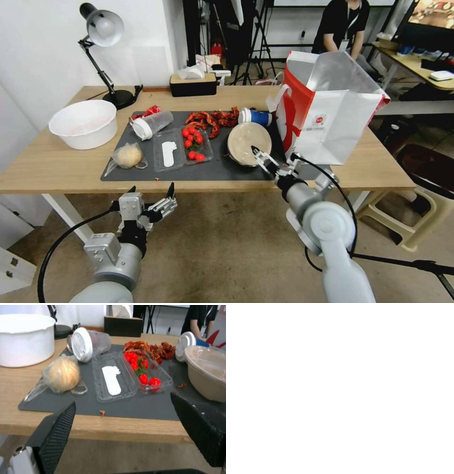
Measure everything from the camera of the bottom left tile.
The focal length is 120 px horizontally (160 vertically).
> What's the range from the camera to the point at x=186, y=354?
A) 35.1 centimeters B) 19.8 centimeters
A
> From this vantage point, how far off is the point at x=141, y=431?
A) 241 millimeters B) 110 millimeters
A
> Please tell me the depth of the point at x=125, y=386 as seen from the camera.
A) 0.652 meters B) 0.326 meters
B
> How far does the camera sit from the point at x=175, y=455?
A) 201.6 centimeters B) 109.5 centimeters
B
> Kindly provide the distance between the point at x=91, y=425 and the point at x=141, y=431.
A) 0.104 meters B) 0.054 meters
A
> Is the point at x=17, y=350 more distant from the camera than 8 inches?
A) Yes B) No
A
